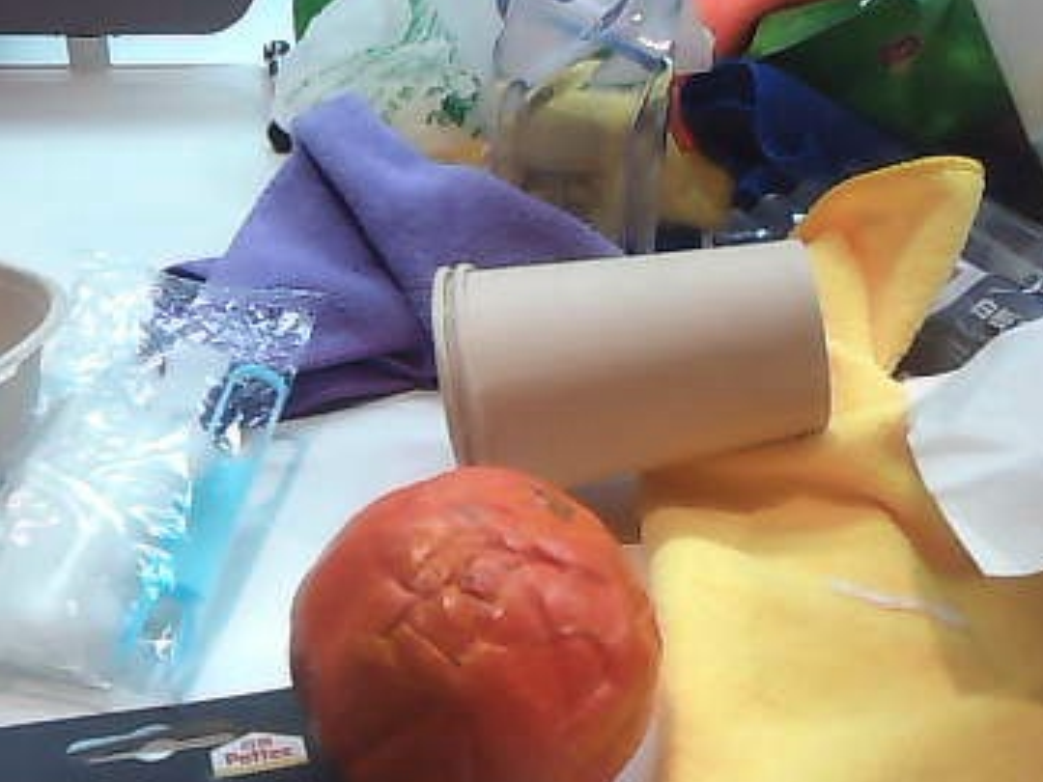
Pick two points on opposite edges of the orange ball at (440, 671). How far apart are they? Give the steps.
Actual size ~ 7.0 cm
Edges: (317, 726), (640, 583)
Size in the image = sqrt((640 - 317)**2 + (726 - 583)**2) = 353 px
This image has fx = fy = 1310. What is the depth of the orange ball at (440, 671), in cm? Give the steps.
Distance = focal length * actual size / size in the image = 1310 * 7.0 / 353 = 26.0 cm
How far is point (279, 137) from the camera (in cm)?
63.3
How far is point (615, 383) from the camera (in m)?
0.344
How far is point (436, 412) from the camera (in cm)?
43.2
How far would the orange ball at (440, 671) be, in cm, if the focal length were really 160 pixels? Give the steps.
Distance = focal length * actual size / size in the image = 160 * 7.0 / 353 = 3.2 cm
